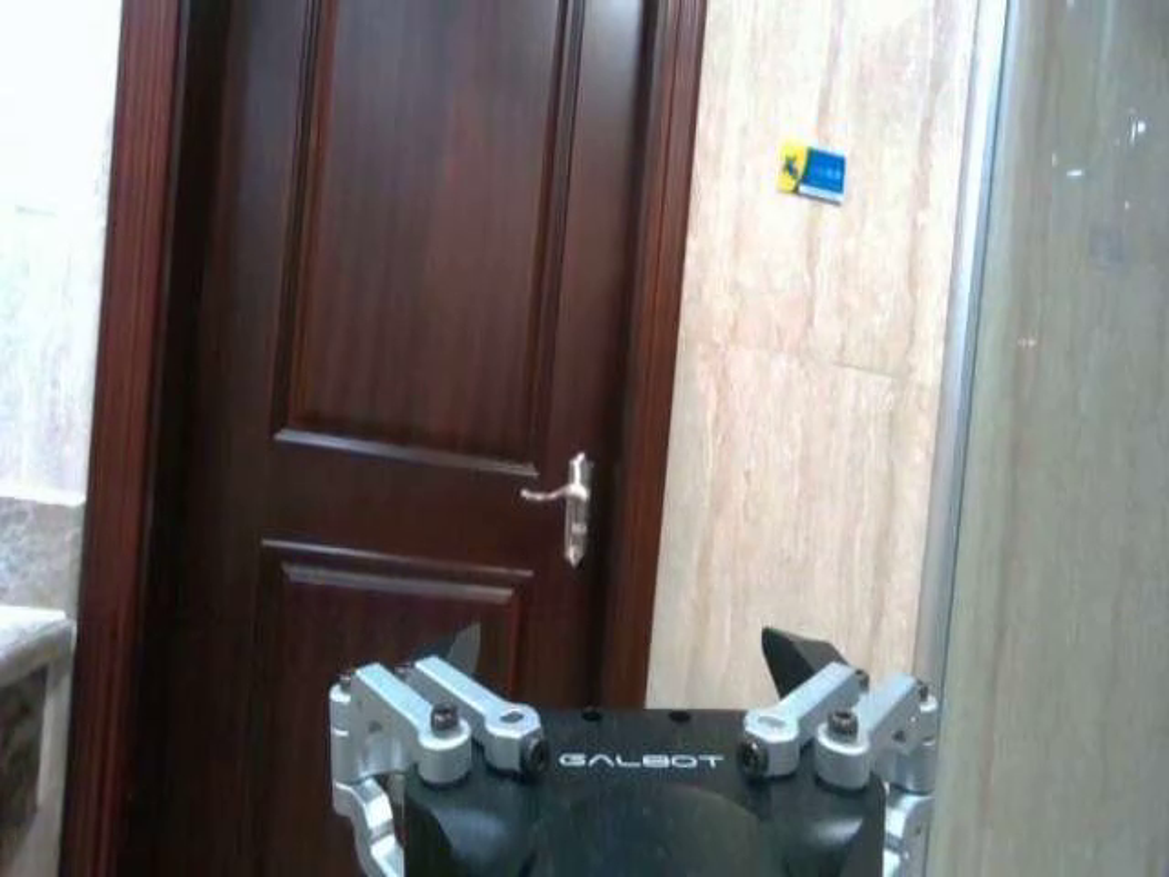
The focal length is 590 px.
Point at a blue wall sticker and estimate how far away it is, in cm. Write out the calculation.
Position in the image: (813, 170)
Opposite edges: (778, 164), (844, 179)
Size in pixels = √((844 − 778)² + (179 − 164)²) = 68 px
Physical size ≈ 12.2 cm
Distance = focal length × physical size / size in pixels = 590 × 12.2 / 68 = 105.9 cm
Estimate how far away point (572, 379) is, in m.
1.026
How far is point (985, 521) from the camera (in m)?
1.015
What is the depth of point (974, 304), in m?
1.026
